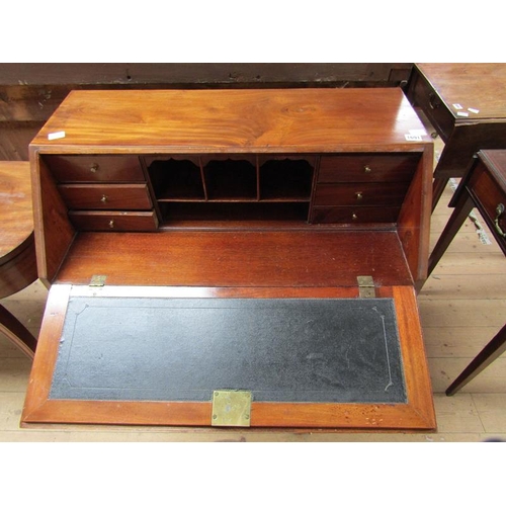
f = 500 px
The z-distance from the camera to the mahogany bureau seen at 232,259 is 4.0 feet.
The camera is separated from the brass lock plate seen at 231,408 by 3.4 feet.
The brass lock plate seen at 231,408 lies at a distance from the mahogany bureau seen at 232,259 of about 1.2 feet.
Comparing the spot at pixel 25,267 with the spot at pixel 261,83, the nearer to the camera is the spot at pixel 25,267.
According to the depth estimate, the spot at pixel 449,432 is 4.4 feet from the camera.
